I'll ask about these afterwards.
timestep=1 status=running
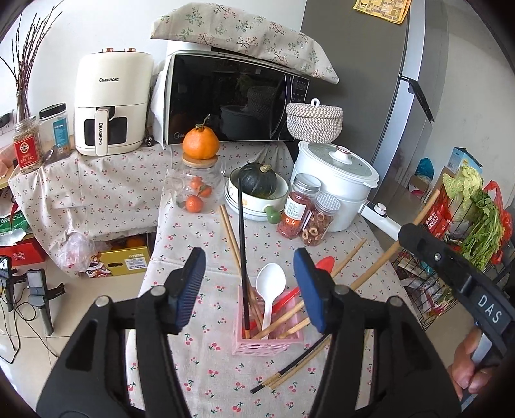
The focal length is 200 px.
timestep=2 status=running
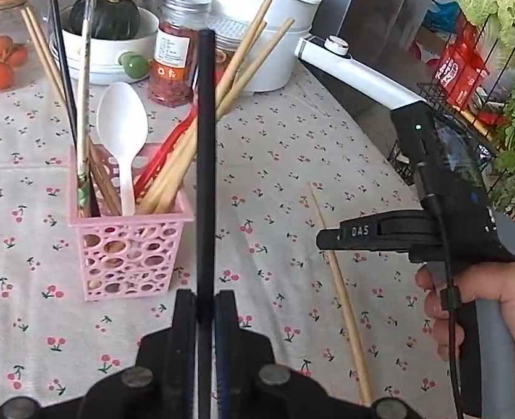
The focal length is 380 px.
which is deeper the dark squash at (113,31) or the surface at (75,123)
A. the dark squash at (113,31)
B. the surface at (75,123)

A. the dark squash at (113,31)

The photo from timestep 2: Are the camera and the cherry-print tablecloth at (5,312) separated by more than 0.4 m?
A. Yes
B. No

B. No

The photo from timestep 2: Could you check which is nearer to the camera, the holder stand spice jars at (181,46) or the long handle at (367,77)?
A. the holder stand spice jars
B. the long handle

A. the holder stand spice jars

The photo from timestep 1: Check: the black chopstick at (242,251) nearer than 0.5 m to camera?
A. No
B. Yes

B. Yes

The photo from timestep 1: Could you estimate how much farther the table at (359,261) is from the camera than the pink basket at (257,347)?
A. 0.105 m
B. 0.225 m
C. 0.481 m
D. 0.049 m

B. 0.225 m

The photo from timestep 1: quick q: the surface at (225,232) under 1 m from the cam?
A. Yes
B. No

A. Yes

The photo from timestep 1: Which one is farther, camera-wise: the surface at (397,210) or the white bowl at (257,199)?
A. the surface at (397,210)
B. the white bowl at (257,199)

A. the surface at (397,210)

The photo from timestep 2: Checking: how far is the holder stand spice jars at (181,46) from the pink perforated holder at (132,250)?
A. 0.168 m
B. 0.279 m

B. 0.279 m

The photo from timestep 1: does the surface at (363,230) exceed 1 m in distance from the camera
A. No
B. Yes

A. No

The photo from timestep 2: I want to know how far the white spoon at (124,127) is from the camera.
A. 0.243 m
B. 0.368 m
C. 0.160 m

A. 0.243 m

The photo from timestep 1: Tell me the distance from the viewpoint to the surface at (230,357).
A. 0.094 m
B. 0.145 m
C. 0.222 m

C. 0.222 m

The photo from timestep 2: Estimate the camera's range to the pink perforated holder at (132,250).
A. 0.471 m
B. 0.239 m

B. 0.239 m

